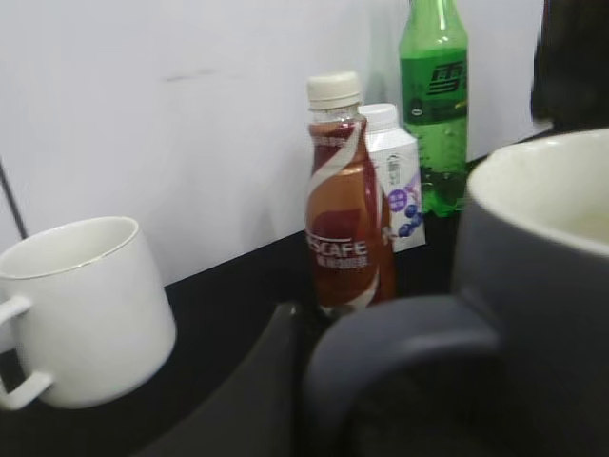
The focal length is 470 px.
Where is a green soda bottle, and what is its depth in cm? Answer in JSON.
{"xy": [434, 42], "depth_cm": 40.3}
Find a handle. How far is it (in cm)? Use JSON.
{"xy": [39, 381], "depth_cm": 26.1}
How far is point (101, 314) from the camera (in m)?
0.264
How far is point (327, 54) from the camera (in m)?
0.440
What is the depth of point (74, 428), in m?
0.252
